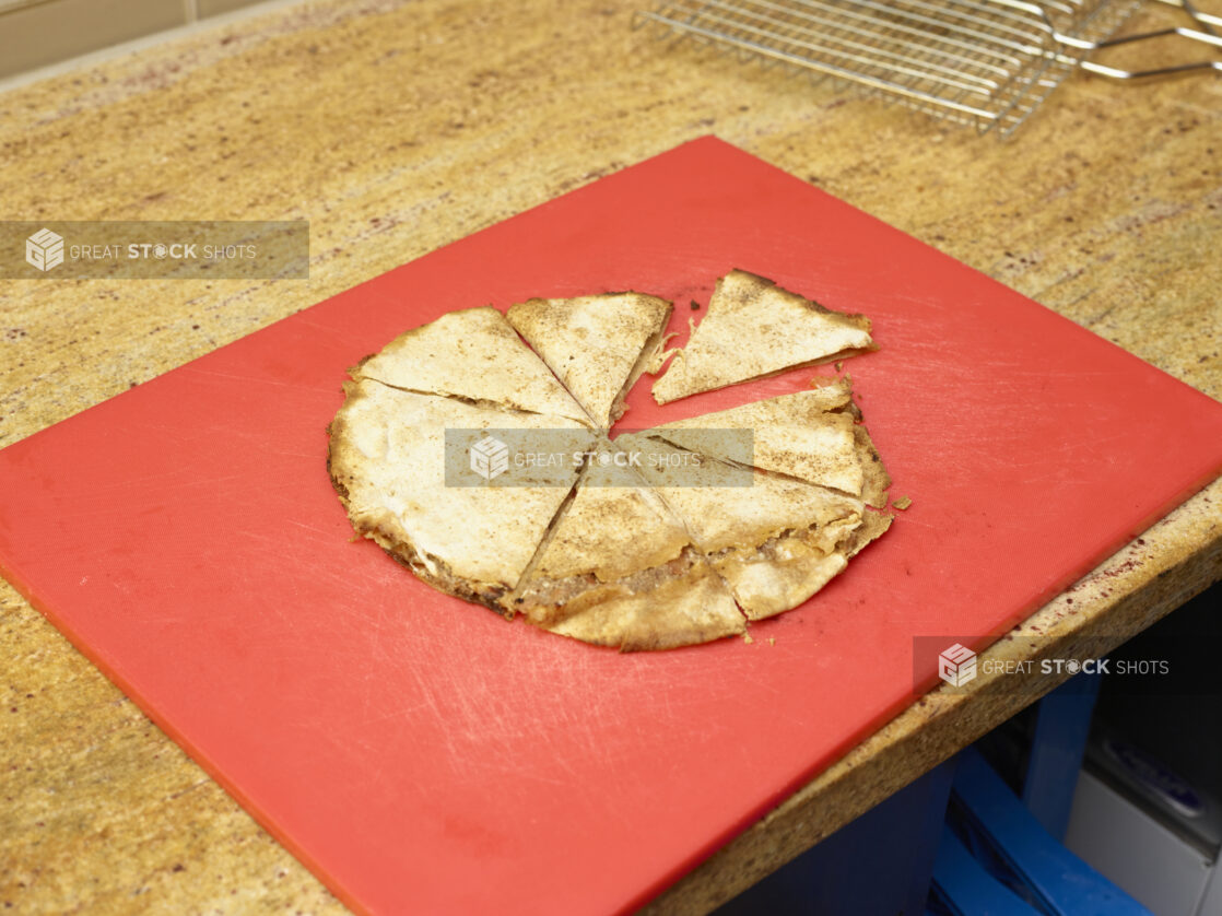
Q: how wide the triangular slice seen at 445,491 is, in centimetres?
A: 11.9 cm.
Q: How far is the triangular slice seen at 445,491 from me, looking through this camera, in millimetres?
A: 928 mm.
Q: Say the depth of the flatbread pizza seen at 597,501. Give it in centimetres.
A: 93.3 cm.
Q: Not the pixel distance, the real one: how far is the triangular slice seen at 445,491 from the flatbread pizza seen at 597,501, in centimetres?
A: 7.6 cm.
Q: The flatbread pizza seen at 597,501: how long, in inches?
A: 11.1 in.
